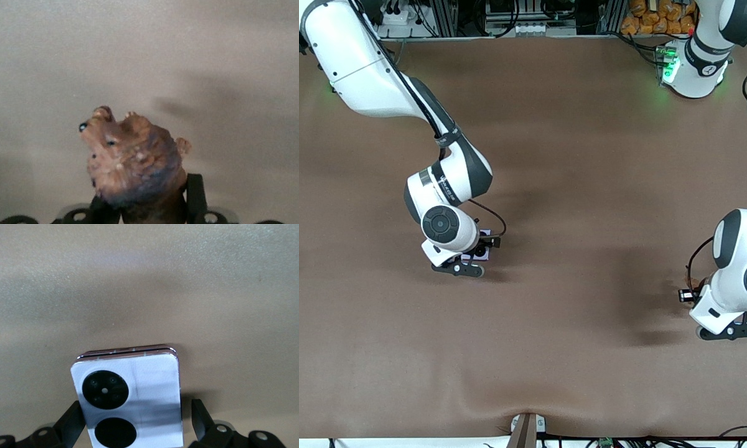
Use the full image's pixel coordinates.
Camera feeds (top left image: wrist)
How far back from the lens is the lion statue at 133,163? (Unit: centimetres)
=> 12.2 cm
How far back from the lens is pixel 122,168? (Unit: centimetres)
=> 12.1 cm
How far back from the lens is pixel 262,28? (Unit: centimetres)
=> 18.6 cm
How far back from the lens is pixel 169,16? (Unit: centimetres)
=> 19.4 cm
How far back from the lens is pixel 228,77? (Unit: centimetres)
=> 20.0 cm
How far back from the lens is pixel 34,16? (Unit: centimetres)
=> 21.0 cm
